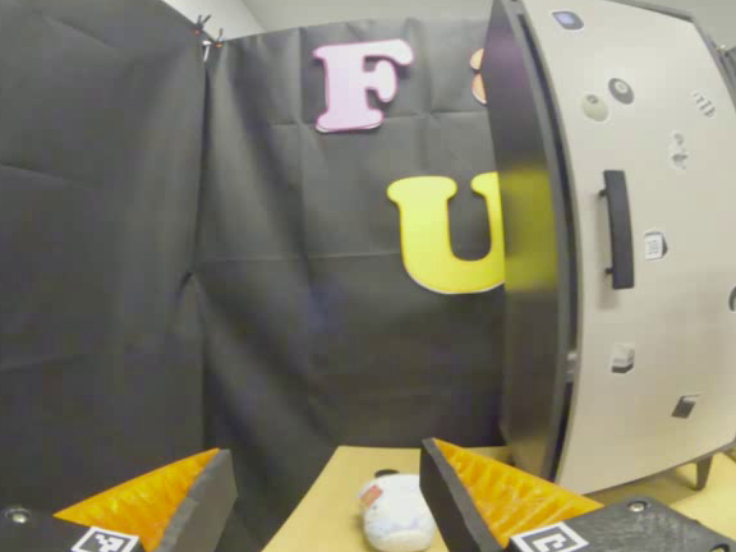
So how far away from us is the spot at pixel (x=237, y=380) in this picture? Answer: The spot at pixel (x=237, y=380) sits about 1.063 metres away.
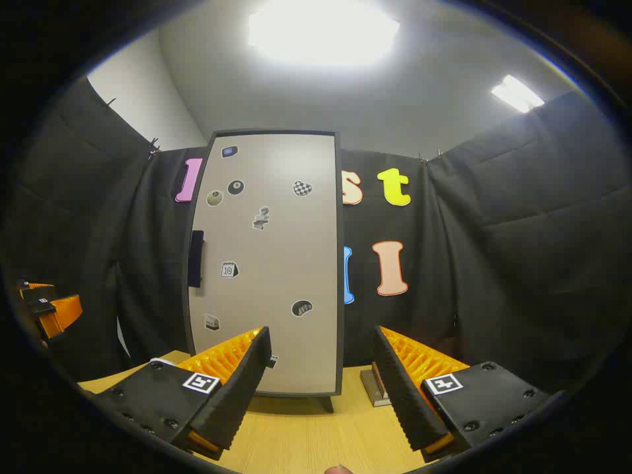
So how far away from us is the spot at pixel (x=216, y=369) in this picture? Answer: The spot at pixel (x=216, y=369) sits about 0.078 metres away.
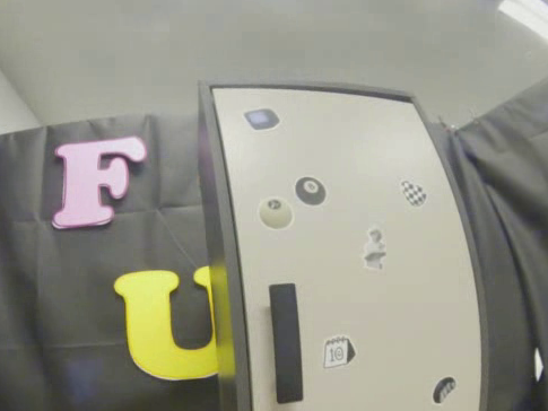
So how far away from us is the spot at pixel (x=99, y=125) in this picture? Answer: The spot at pixel (x=99, y=125) sits about 1.146 metres away.
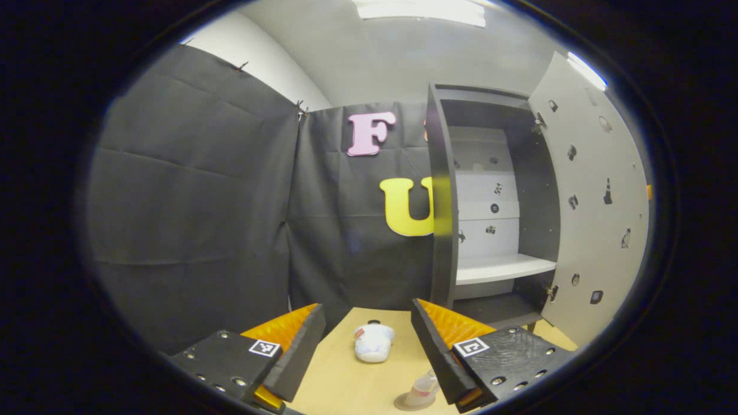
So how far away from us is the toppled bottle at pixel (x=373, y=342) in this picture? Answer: The toppled bottle at pixel (x=373, y=342) sits about 0.467 metres away.
